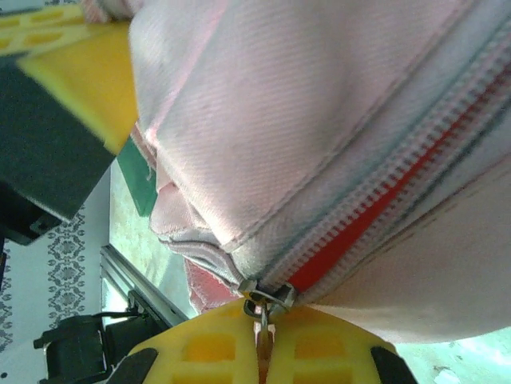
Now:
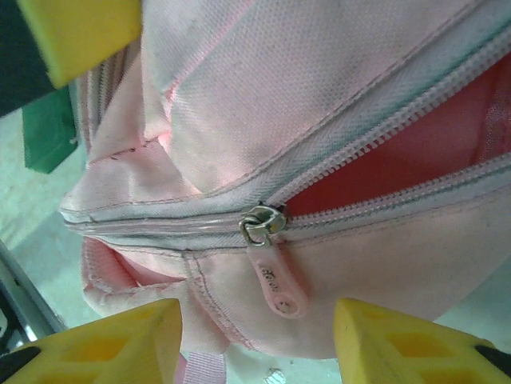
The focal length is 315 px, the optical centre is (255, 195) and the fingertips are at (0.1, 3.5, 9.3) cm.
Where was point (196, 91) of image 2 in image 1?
[168, 143]
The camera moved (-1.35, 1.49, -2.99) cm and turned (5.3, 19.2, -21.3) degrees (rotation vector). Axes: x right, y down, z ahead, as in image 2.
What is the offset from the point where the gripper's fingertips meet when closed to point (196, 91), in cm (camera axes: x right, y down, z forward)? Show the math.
Same point in image 1: (168, 143)
Lens distortion: small
Corrected for the turn = (168, 143) rotated by (-5.3, -19.2, 21.3) degrees = (68, 113)
Shift in x = 68 - 196 = -128 px
Pixels from centre = 68 - 255 = -187 px
Depth = (focal length * move right - pixels from centre * move ahead) / shift = (315 * (-1.35) - (-187) * (-2.99)) / (-128) = (-425.25 - 559.13) / (-128) = -984.38 / (-128) = 7.7 cm
Right of the camera = (x - centre x) * depth / focal length = (196 - 255) * 7.7 / 315 = -1.4 cm
Down from the camera = (y - centre y) * depth / focal length = (91 - 195) * 7.7 / 315 = -2.5 cm
Offset = (right, down, depth) - fingertips = (-1.4, -2.5, 7.7) - (0.1, 3.5, 9.3) = (-1.5, -6.0, -1.6) cm
Between the fingers? no
